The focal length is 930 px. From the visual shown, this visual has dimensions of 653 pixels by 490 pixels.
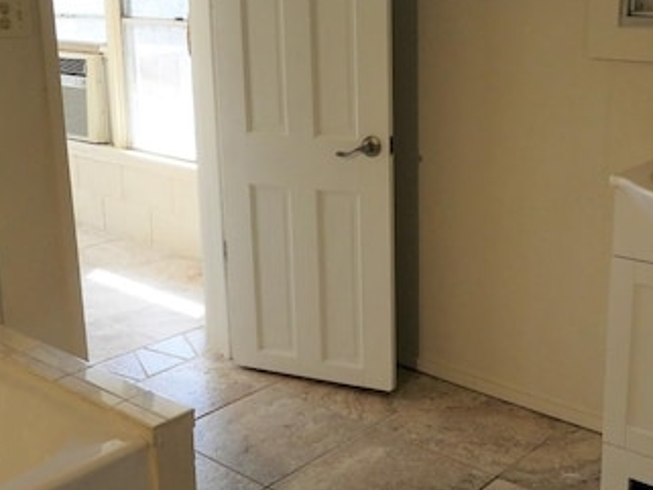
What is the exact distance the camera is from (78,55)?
5.31 metres

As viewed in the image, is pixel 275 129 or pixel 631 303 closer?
pixel 631 303

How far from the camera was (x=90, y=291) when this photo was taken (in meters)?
4.47

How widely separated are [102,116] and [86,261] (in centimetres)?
88

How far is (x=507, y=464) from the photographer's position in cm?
283

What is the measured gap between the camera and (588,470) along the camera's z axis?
278 centimetres

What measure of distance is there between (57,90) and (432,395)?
1628mm

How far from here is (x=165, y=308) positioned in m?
4.22

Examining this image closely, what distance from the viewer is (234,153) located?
330cm

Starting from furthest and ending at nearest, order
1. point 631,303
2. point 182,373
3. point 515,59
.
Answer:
1. point 182,373
2. point 515,59
3. point 631,303

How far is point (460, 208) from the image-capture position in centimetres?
320

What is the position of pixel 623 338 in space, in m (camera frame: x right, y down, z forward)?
(0.80, 0.25, 2.48)

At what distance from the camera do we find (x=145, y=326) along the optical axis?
13.2ft

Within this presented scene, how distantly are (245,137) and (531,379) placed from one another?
4.25ft

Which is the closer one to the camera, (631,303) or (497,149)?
(631,303)

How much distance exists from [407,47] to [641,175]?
3.47ft

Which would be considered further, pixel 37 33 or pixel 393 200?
pixel 393 200

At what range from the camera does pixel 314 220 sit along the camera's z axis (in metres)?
3.21

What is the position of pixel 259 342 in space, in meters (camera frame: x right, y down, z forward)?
(-0.25, 0.36, 3.45)

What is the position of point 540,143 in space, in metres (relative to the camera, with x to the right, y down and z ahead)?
(0.68, -0.32, 2.92)

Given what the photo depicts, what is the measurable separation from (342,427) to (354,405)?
17 cm

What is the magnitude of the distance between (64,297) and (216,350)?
2.89ft

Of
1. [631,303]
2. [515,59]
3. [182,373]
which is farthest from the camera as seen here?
[182,373]
